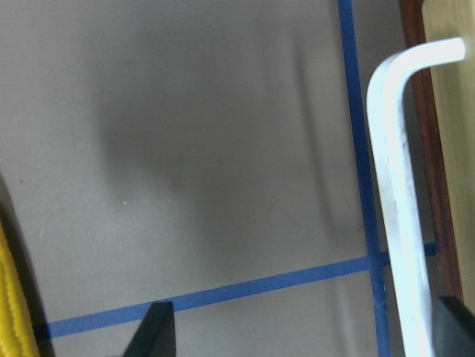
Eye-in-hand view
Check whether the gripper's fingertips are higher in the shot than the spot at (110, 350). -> Yes.
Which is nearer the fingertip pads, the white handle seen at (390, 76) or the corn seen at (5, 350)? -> The white handle.
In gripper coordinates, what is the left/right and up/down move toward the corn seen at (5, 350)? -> Left by 5.8 inches / down by 1.9 inches.
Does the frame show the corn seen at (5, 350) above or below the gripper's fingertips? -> Below.
